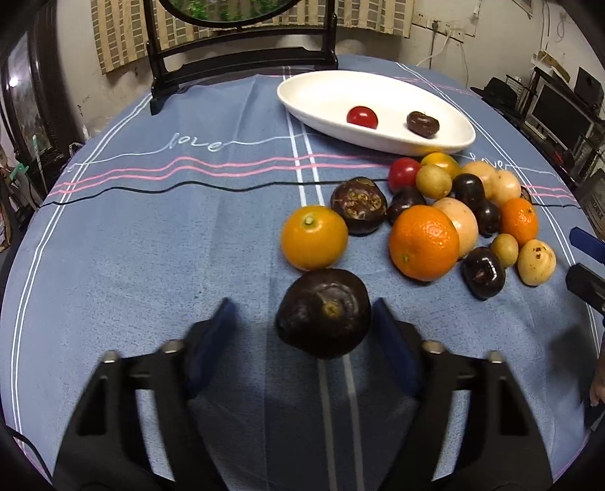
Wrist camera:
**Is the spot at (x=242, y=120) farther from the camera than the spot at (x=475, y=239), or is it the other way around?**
The spot at (x=242, y=120)

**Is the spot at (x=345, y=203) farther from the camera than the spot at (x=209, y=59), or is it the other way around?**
The spot at (x=209, y=59)

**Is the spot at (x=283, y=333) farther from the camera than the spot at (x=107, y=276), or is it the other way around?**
The spot at (x=107, y=276)

